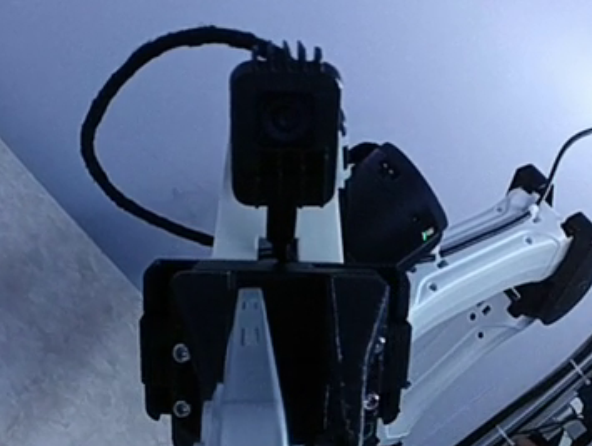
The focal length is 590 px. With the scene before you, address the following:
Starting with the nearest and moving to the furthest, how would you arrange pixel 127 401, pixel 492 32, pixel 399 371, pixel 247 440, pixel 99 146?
1. pixel 247 440
2. pixel 399 371
3. pixel 127 401
4. pixel 492 32
5. pixel 99 146

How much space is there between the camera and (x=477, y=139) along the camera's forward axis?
0.747 metres

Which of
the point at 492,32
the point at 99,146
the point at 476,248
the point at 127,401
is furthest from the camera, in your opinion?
the point at 99,146

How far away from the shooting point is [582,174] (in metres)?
0.750

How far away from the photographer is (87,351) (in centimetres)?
54.1

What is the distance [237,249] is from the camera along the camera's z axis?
0.224m

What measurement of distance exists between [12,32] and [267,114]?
28.42 inches

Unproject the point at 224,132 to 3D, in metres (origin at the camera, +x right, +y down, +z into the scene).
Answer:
(-0.093, -0.117, 0.757)

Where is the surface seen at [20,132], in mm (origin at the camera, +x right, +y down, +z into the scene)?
(-390, -130, 769)

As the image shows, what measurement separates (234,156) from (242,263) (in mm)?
41

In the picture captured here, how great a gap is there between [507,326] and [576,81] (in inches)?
14.91

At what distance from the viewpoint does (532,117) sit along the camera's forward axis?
73.8 cm

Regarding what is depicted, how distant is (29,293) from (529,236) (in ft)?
1.476

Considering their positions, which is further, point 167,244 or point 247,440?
point 167,244

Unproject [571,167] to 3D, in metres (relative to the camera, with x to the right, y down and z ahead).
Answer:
(0.378, -0.075, 0.749)

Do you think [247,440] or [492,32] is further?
[492,32]

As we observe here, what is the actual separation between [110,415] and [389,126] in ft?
1.591

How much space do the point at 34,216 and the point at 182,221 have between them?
0.691 feet

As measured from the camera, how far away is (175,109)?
2.471 feet

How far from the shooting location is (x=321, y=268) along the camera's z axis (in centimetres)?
20.6

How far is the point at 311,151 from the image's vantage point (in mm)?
192

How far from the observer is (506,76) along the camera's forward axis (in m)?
0.729

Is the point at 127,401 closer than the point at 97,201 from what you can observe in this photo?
Yes
